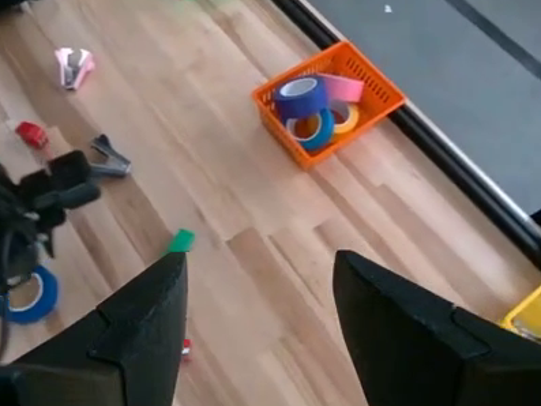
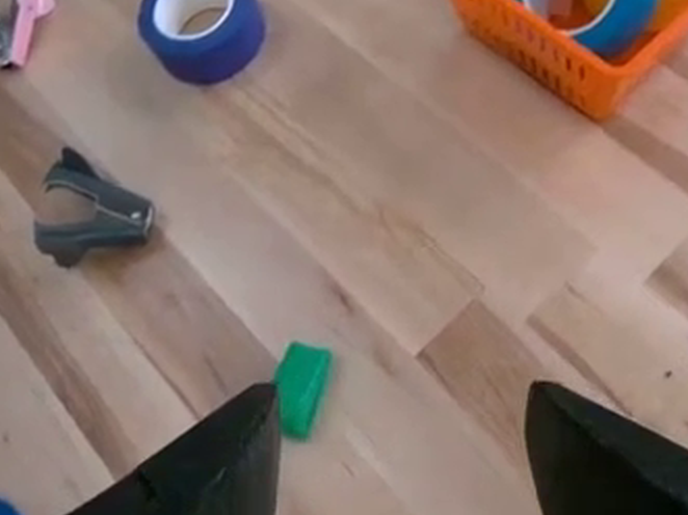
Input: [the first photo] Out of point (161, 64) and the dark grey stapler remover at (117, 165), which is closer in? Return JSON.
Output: {"answer": "dark grey stapler remover at (117, 165)"}
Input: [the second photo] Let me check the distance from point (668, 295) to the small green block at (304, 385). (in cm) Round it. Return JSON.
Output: {"answer_cm": 15}
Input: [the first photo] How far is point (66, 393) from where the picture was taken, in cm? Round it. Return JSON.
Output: {"answer_cm": 4}
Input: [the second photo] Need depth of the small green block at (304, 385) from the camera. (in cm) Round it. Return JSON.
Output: {"answer_cm": 27}
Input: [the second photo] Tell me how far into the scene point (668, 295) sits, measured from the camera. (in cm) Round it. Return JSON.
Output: {"answer_cm": 28}
